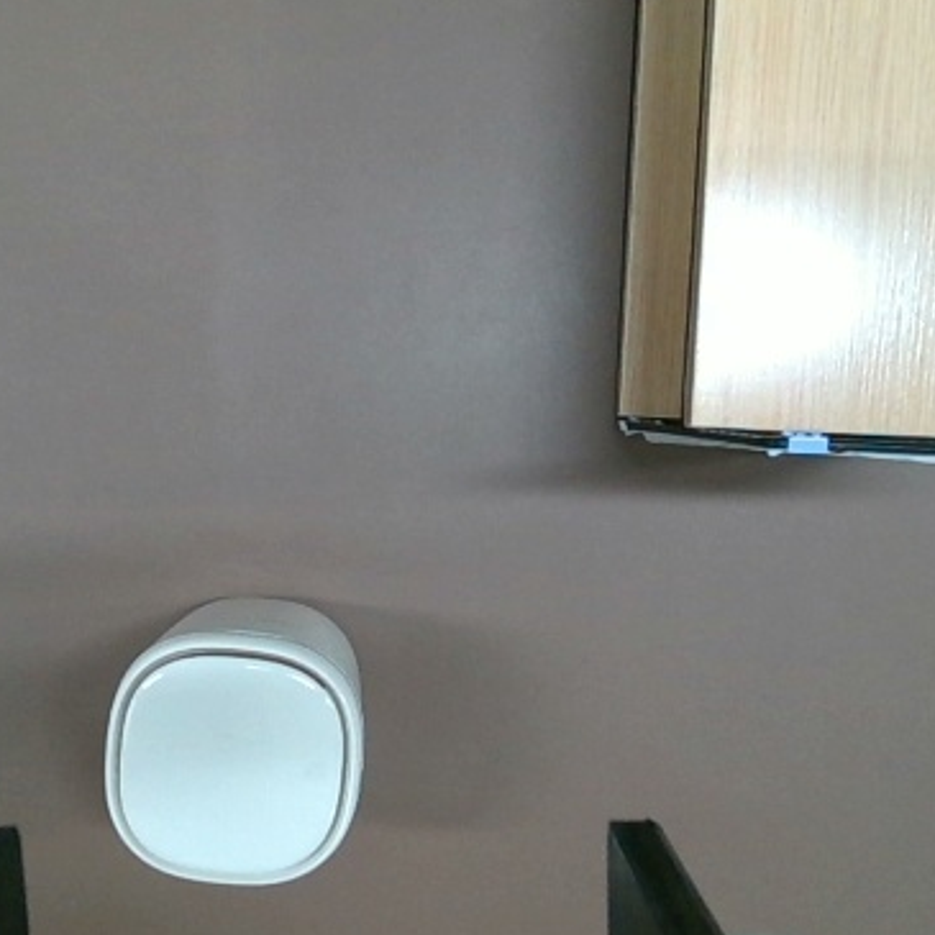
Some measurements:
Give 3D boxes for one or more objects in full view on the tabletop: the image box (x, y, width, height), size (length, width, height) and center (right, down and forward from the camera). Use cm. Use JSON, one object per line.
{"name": "white plastic container", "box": [105, 599, 259, 287], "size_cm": [13.4, 13.0, 13.9], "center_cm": [-12.6, 14.7, 57.2]}

